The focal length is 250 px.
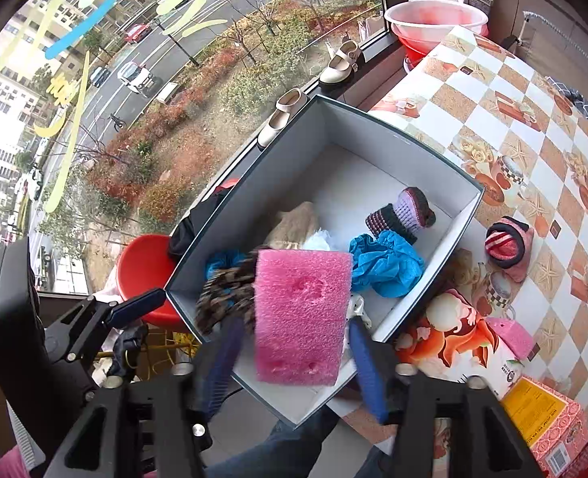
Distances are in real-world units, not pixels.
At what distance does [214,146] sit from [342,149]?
79.9 centimetres

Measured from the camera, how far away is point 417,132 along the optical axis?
303 mm

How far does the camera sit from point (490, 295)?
9.09 inches

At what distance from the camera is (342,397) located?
25.7 centimetres

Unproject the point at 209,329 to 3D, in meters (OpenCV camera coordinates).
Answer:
(-0.084, 0.089, 0.225)

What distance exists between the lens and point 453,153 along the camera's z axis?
0.282 metres

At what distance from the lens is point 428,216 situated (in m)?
0.222

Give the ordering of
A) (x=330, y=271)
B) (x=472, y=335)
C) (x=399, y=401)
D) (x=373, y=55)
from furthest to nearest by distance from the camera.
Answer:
(x=373, y=55) > (x=472, y=335) > (x=330, y=271) > (x=399, y=401)

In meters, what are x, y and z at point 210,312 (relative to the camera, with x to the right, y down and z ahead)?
(-0.080, 0.070, 0.222)

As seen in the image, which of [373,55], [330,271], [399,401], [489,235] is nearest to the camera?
[399,401]

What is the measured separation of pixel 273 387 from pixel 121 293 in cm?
40.0

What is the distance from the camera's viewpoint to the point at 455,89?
0.962ft

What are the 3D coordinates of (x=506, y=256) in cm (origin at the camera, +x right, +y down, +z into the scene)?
(24.6, 1.4, 20.9)

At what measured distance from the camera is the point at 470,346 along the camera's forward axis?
6.96 inches

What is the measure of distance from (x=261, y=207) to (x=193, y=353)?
0.761 meters

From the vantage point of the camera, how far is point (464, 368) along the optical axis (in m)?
0.172

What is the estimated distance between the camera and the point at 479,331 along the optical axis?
0.585 ft

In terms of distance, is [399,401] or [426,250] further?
[426,250]

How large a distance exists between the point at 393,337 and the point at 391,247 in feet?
0.292

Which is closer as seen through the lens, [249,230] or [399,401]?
[399,401]

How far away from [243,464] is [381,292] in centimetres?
33.4

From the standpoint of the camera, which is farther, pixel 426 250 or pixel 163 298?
pixel 426 250

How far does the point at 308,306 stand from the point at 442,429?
0.299 metres
